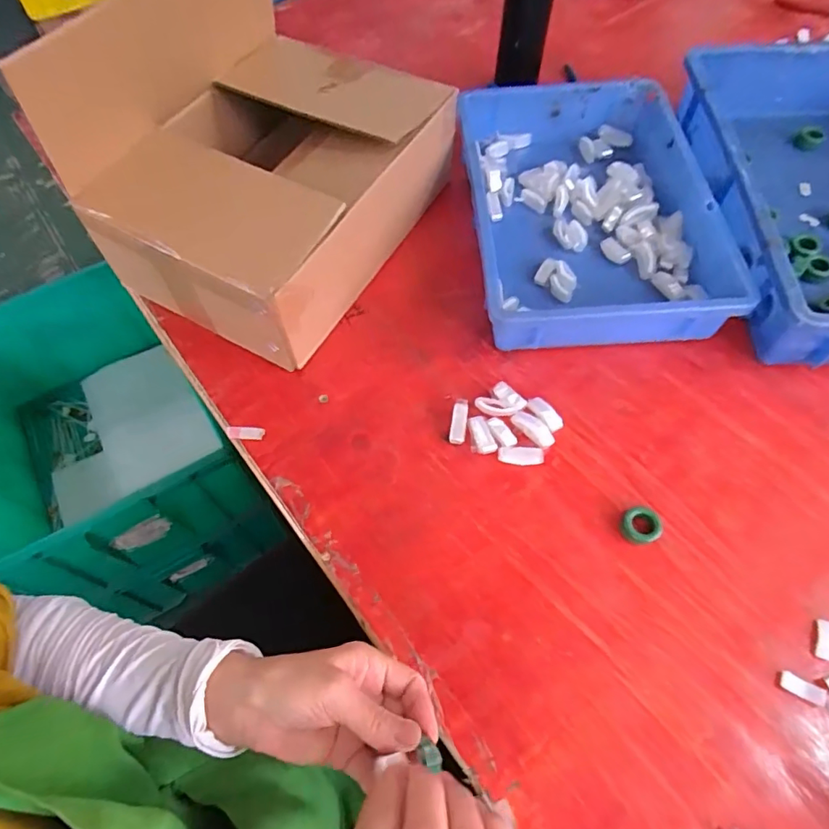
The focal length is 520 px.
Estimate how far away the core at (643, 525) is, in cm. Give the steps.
Edge pixels: (618, 525), (662, 525)
Actual size ≈ 3.7 cm
Size in the image = 662 - 618 = 44 px
Distance from the camera = focal length × actual size / size in the image = 520 × 3.7 / 44 = 43.7 cm
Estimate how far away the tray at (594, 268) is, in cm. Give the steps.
Edge pixels: (483, 289), (759, 291)
Actual size ≈ 30.8 cm
Size in the image = √((759 - 483)² + (291 - 289)²) = 276 px
Distance from the camera = focal length × actual size / size in the image = 520 × 30.8 / 276 = 58.0 cm
